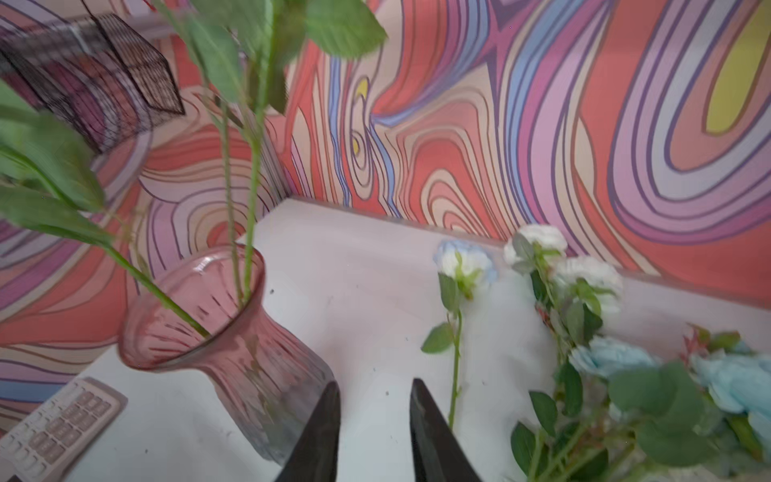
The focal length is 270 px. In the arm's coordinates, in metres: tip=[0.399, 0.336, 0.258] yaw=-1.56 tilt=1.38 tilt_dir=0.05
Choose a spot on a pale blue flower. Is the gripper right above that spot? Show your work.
Pale blue flower: pixel (608, 355)
Going straight down, the gripper lands: below the picture
Error right in the picture ≈ 0.187 m
Error up in the picture ≈ 0.082 m
Picture right, in the arm's axes = (cos(yaw), sin(yaw)) = (cos(-1.56), sin(-1.56)) = (0.011, -1.000)
Picture up, in the arm's axes = (-sin(yaw), cos(yaw)) = (1.000, 0.011)
Move = error right × picture right + error up × picture up = 0.187 × (0.011, -1.000) + 0.082 × (1.000, 0.011) = (0.084, -0.186) m
Goal = tip + move = (0.399, 0.336) + (0.084, -0.186) = (0.483, 0.150) m
Length of the move = √(0.084² + (-0.186)²) = 0.204 m
Lined up (within 0.02 m)? 0.204 ≥ 0.02, so no
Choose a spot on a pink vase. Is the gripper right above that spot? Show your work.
Pink vase: pixel (266, 372)
Going straight down, the gripper lands: below the picture
Error right in the picture ≈ -0.102 m
Error up in the picture ≈ 0.070 m
Picture right, in the arm's axes = (cos(yaw), sin(yaw)) = (cos(-1.56), sin(-1.56)) = (0.011, -1.000)
Picture up, in the arm's axes = (-sin(yaw), cos(yaw)) = (1.000, 0.011)
Move = error right × picture right + error up × picture up = -0.102 × (0.011, -1.000) + 0.070 × (1.000, 0.011) = (0.069, 0.103) m
Goal = tip + move = (0.399, 0.336) + (0.069, 0.103) = (0.468, 0.439) m
Length of the move = √(0.069² + 0.103²) = 0.124 m
Lined up (within 0.02 m)? 0.124 ≥ 0.02, so no
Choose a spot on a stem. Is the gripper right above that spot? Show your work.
Stem: pixel (453, 400)
Going straight down, the gripper lands: below the picture
Error right in the picture ≈ 0.057 m
Error up in the picture ≈ 0.090 m
Picture right, in the arm's axes = (cos(yaw), sin(yaw)) = (cos(-1.56), sin(-1.56)) = (0.011, -1.000)
Picture up, in the arm's axes = (-sin(yaw), cos(yaw)) = (1.000, 0.011)
Move = error right × picture right + error up × picture up = 0.057 × (0.011, -1.000) + 0.090 × (1.000, 0.011) = (0.091, -0.056) m
Goal = tip + move = (0.399, 0.336) + (0.091, -0.056) = (0.490, 0.280) m
Length of the move = √(0.091² + (-0.056)²) = 0.107 m
Lined up (within 0.02 m)? 0.107 ≥ 0.02, so no
